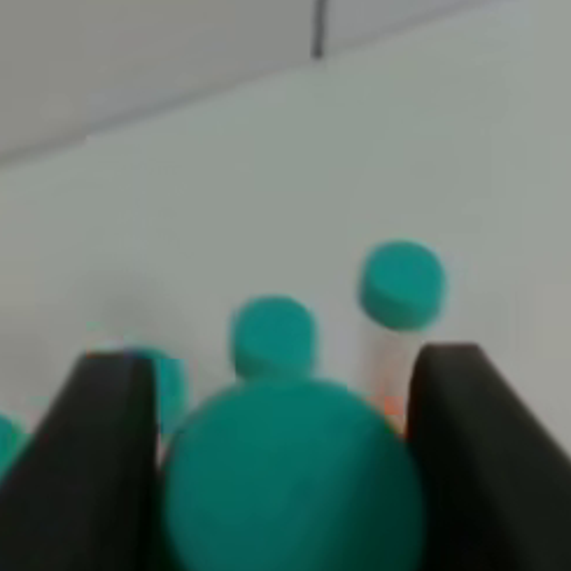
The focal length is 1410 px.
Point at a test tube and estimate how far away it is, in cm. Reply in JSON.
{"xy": [294, 520], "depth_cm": 10.3}
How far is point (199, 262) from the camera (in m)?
0.52
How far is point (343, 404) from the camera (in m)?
0.11
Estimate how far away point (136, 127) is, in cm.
56.5
